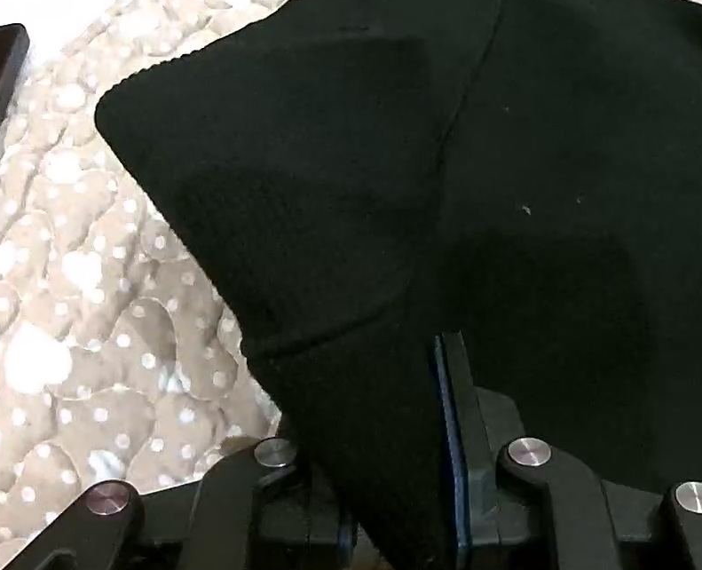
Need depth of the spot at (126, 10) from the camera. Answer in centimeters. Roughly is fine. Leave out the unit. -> 18
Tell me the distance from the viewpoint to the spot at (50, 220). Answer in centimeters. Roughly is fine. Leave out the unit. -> 14
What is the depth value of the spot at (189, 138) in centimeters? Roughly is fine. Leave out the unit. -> 11
